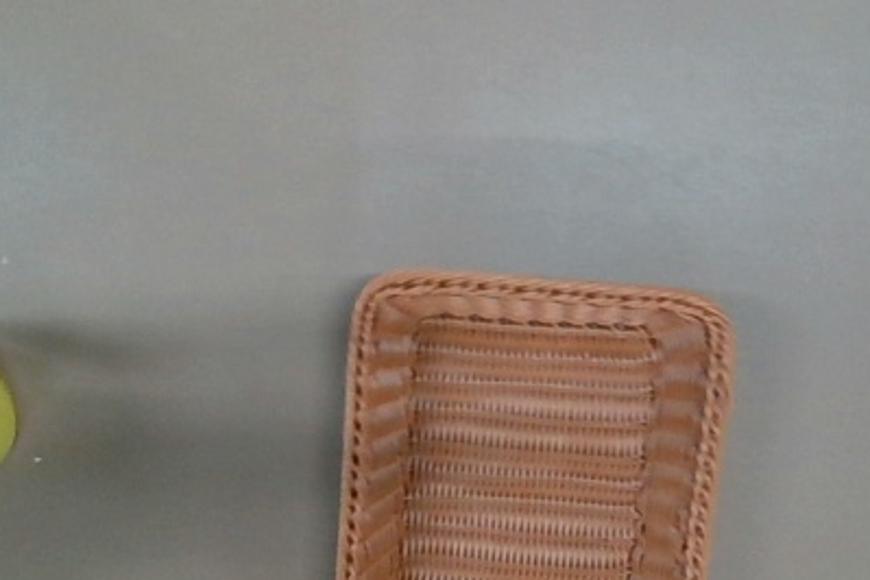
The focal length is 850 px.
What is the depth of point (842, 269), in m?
0.59
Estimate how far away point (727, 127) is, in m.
0.57
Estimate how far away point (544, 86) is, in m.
0.57
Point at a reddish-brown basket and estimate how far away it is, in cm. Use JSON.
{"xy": [535, 424], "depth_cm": 60.1}
